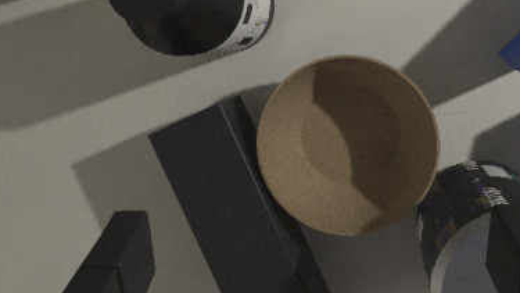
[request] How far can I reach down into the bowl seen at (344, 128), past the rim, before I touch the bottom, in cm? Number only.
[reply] 4.0
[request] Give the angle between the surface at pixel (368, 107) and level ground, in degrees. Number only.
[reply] 0
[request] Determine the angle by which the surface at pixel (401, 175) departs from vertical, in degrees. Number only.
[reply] 31
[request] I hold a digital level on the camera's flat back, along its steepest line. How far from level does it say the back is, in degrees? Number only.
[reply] 16
